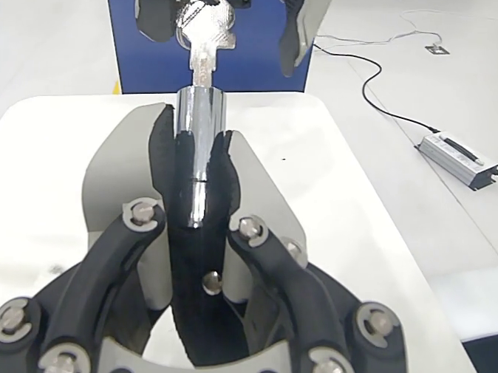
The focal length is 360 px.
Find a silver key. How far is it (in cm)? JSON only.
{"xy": [205, 22], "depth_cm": 14.5}
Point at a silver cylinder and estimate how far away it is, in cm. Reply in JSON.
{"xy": [202, 114], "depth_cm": 12.7}
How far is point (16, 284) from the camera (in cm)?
34.6
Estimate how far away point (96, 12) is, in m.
2.855
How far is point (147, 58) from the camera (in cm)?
73.0
